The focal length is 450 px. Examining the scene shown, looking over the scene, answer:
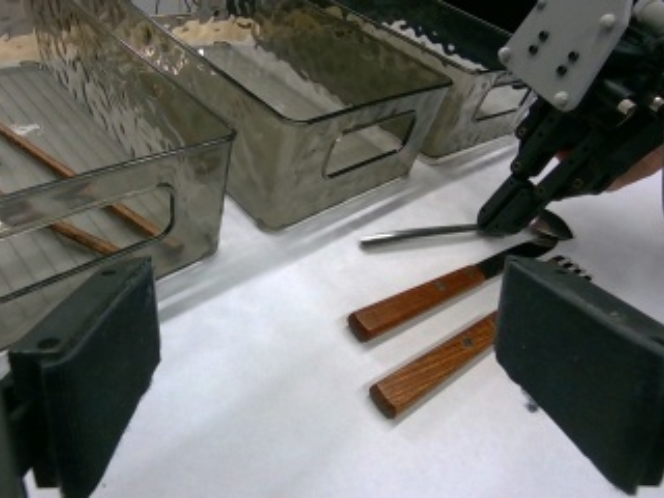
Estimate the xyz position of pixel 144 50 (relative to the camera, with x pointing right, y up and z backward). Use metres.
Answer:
(-0.125, 0.133, -0.288)

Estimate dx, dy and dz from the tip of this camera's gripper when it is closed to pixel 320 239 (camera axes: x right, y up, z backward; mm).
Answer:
(-8, 12, -166)

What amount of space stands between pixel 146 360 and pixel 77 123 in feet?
0.893

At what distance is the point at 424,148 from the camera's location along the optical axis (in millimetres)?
377

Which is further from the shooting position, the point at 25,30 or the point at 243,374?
the point at 25,30

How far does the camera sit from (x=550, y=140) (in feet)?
0.934

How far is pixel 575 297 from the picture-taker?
0.252ft

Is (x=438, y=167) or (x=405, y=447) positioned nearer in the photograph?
(x=405, y=447)

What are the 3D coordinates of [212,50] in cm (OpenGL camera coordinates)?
(-12.0, 19.9, -44.0)

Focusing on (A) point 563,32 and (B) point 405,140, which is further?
(B) point 405,140

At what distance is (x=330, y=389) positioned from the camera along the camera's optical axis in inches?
8.08

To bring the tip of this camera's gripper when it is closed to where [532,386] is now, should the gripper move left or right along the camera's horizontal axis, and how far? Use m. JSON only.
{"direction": "right", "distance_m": 0.036}

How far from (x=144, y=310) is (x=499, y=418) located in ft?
0.614

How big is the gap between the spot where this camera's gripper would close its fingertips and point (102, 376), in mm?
58

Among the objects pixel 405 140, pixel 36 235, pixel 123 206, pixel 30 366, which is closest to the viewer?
pixel 30 366

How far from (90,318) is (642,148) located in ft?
0.922

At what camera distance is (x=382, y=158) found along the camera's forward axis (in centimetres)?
30.7

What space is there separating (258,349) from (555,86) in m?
0.201

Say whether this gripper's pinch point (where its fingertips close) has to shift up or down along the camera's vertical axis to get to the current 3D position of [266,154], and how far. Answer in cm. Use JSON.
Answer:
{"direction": "up", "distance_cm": 5.7}

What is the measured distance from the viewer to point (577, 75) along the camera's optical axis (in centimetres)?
23.1

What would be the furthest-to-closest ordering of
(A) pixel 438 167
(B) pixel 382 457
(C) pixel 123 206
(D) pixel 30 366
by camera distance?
(A) pixel 438 167 → (C) pixel 123 206 → (B) pixel 382 457 → (D) pixel 30 366

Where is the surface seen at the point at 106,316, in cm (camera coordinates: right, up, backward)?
(-3.8, -1.1, -7.3)

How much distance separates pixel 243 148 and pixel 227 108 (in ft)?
0.077

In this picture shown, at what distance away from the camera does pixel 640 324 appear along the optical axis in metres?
0.070

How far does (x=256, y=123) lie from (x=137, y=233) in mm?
89

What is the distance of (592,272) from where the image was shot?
32.8 cm

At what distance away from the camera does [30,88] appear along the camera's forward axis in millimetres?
314
